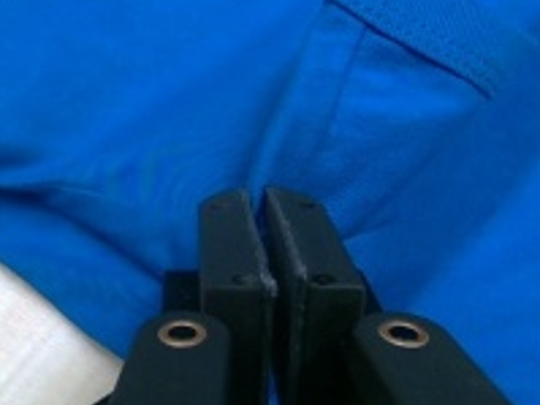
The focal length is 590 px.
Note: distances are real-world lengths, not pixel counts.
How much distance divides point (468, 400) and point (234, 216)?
48mm

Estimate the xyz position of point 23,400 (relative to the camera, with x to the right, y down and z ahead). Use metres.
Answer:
(-0.056, 0.045, 0.127)

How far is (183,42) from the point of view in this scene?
182 mm

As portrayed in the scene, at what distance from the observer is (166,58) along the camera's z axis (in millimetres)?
178

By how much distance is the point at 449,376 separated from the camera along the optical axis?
6.5 cm

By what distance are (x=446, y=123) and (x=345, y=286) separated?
0.269 ft

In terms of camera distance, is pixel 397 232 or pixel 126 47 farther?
pixel 126 47

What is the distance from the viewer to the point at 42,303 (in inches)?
5.37

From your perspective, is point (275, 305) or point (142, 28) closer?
point (275, 305)

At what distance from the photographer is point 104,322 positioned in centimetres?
12.7

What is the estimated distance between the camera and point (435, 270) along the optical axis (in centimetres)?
13.9

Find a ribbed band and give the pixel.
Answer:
(432, 20)

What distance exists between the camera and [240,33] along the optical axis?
0.609 feet

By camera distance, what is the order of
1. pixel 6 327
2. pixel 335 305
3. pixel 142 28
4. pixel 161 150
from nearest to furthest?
pixel 335 305 < pixel 6 327 < pixel 161 150 < pixel 142 28

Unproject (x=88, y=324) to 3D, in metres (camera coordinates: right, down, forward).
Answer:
(-0.041, 0.027, 0.129)

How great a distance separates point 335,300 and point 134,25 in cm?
13.8

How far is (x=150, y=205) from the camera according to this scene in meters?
0.144
